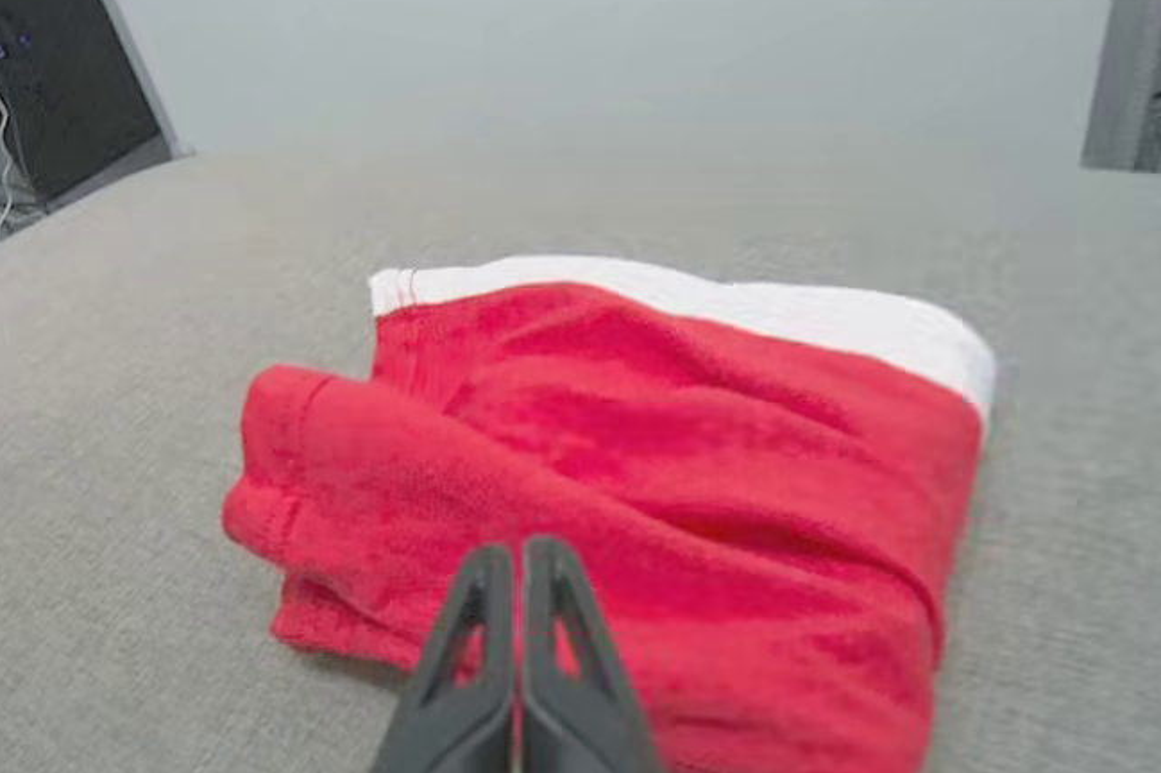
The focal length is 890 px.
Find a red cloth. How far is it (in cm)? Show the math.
Position in the image: (686, 489)
Edges: (242, 462), (946, 593)
Span in the image = √((946 − 242)² + (593 − 462)²) = 716 px
True span ≈ 16.2 cm
Depth = focal length × true span ÷ span in the image = 890 × 16.2 ÷ 716 = 20.1 cm
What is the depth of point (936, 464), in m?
0.197
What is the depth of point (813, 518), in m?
0.180
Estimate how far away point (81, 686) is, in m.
0.254
